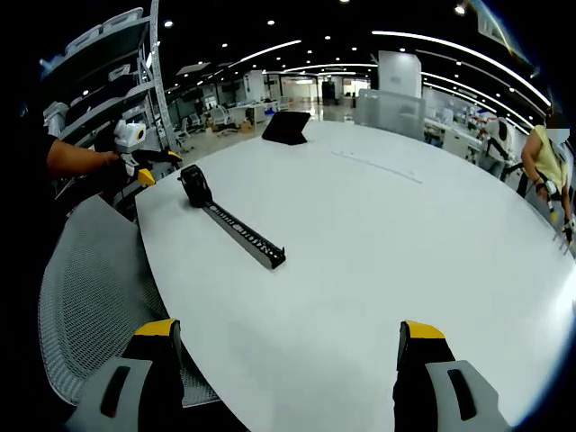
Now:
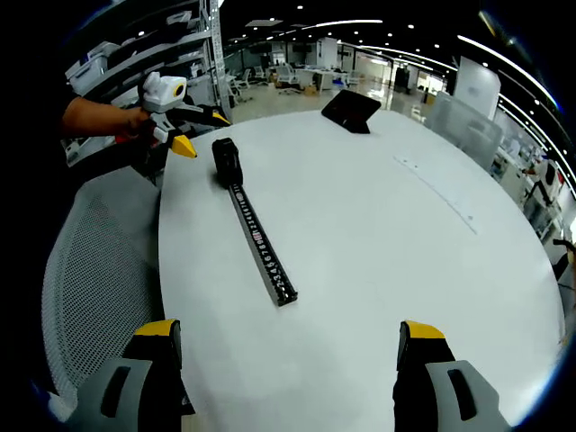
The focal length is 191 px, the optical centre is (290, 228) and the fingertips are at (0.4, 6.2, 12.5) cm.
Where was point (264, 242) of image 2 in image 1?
[244, 229]
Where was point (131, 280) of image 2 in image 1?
[125, 289]
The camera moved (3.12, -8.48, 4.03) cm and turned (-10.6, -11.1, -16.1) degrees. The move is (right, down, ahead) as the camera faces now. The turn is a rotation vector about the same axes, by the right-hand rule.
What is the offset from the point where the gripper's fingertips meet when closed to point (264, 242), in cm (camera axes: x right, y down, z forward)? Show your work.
Same point in image 1: (244, 229)
Lens distortion: small
With the camera's turn undone = (244, 229) rotated by (10.6, 11.1, 16.1) degrees = (287, 186)
Disparity in y = 186 - 242 = -56 px
Pixels from centre = 186 - 228 = -42 px
Depth = (focal length · move down - pixels from centre · move ahead) / disparity = (191 · (-8.48) - (-42) · 4.03) / (-56) = (-1619.68 - (-169.26)) / (-56) = -1450.42 / (-56) = 25.9 cm
Right of the camera ≈ -3.7 cm
Down from the camera ≈ 1.9 cm
From the fingertips = (right, down, depth) - fingertips = (-3.7, 1.9, 25.9) - (0.4, 6.2, 12.5) = (-4.1, -4.3, 13.4) cm
Between the fingers? no
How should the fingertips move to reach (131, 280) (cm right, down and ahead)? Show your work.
Same point in image 1: (125, 289)
Lens distortion: too large to triangulate
Depth by eye ≈ 20.5 cm
Right of the camera ≈ -23.9 cm
Down from the camera ≈ 7.8 cm
From the fingertips = (right, down, depth) - fingertips = (-23.9, 7.8, 20.5) - (0.4, 6.2, 12.5) = (-24.3, 1.6, 8.0) cm
Between the fingers? no
